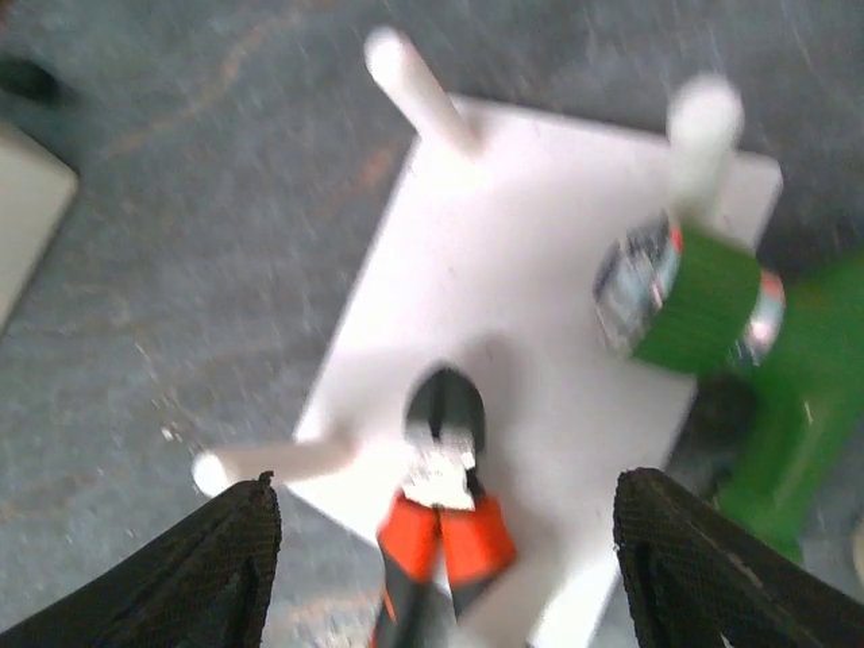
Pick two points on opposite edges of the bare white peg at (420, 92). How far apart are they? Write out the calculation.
True size ~ 1.4 cm
Opposite edges: (398, 108), (437, 81)
Size in pixels = sqrt((437 - 398)**2 + (108 - 81)**2) = 47 px
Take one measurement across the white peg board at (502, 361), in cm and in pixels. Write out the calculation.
True size ~ 12.2 cm
Opposite edges: (350, 300), (676, 432)
Size in pixels = sqrt((676 - 350)**2 + (432 - 300)**2) = 352 px
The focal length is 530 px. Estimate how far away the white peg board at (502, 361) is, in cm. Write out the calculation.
Depth = focal length * true size / size in pixels = 530 * 12.2 / 352 = 18.4 cm
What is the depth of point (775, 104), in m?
0.166
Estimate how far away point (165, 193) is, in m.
0.269
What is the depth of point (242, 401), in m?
0.230
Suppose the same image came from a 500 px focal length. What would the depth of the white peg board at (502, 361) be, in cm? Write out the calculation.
Depth = focal length * true size / size in pixels = 500 * 12.2 / 352 = 17.3 cm
